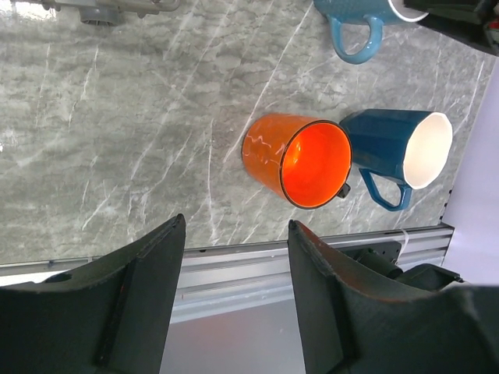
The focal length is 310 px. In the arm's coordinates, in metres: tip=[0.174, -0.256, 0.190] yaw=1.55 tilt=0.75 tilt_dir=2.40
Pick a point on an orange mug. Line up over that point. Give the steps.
Orange mug: at (299, 155)
Where the gripper would land: (146, 154)
Error right in the picture ≈ 0.167 m
Error up in the picture ≈ -0.015 m
Picture right, in the arm's axes = (cos(yaw), sin(yaw)) = (cos(1.55), sin(1.55)) = (0.021, 1.000)
Picture up, in the arm's axes = (-sin(yaw), cos(yaw)) = (-1.000, 0.021)
Move = error right × picture right + error up × picture up = 0.167 × (0.021, 1.000) + (-0.015) × (-1.000, 0.021) = (0.019, 0.167) m
Goal = tip + move = (0.174, -0.256) + (0.019, 0.167) = (0.193, -0.089) m
Length of the move = √(0.019² + 0.167²) = 0.168 m
Lined up before moving (within 0.02 m)? 0.168 ≥ 0.02, so no
